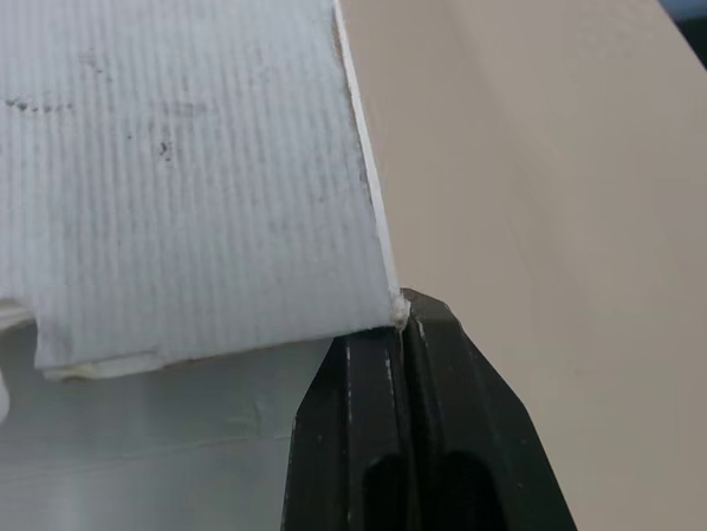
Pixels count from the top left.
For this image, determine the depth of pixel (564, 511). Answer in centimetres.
5.6 cm
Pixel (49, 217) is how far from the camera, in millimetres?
71 mm
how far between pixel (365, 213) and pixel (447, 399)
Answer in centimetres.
3.0 cm
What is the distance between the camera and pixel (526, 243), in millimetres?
183 mm
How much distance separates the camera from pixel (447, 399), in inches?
2.5 in
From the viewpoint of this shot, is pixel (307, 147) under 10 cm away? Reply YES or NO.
YES
